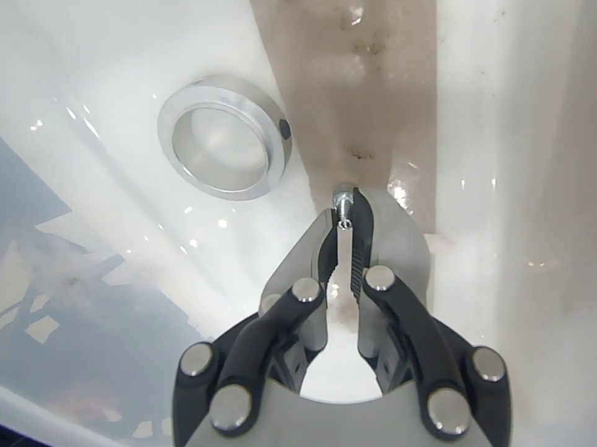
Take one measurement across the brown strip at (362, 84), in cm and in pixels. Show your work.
Actual span ≈ 6.0 cm
Edge pixels: (278, 86), (435, 84)
Span in pixels = sqrt((435 - 278)^2 + (86 - 84)^2) = 157 px
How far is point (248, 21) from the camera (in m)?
0.10
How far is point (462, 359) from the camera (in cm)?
7.3
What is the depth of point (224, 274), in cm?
18.8
